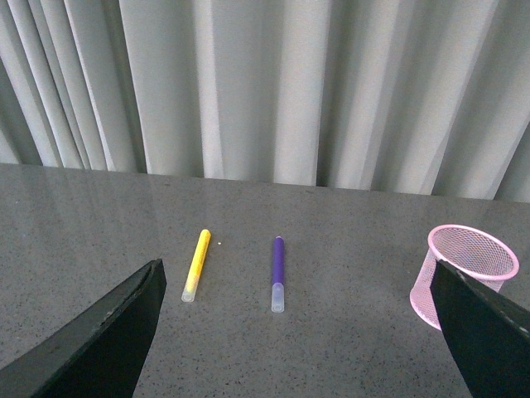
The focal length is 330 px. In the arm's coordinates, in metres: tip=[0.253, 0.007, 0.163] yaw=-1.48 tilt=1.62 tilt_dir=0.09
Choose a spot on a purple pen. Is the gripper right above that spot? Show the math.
Purple pen: at (277, 306)
Going straight down, the gripper lands: below the image
Offset right in the image ~ 0.014 m
Offset up in the image ~ 0.220 m
Image right, in the arm's axes = (cos(yaw), sin(yaw)) = (cos(-1.48), sin(-1.48)) = (0.091, -0.996)
Image up, in the arm's axes = (-sin(yaw), cos(yaw)) = (0.996, 0.091)
Move = offset right * image right + offset up * image up = 0.014 * (0.091, -0.996) + 0.220 * (0.996, 0.091) = (0.220, 0.006) m
Goal = tip + move = (0.253, 0.007) + (0.220, 0.006) = (0.473, 0.013) m
Length of the move = sqrt(0.220**2 + 0.006**2) = 0.220 m
Lined up (within 0.02 m)? 0.220 >= 0.02, so no
